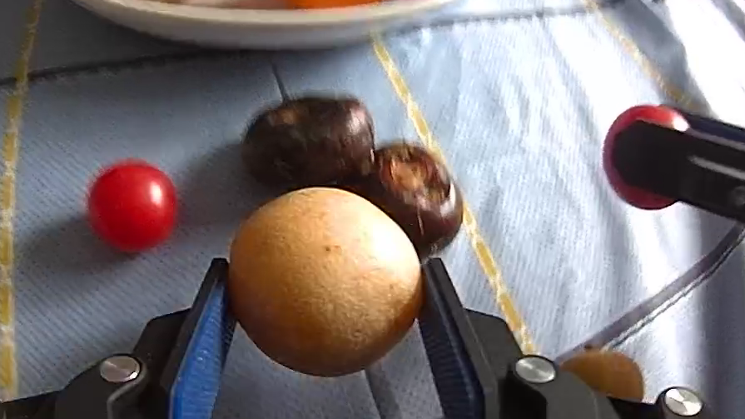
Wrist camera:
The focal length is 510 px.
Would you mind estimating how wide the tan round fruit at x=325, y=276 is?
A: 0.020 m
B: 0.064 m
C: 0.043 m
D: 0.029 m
C

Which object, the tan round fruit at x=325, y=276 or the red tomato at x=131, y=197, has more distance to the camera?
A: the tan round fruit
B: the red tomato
B

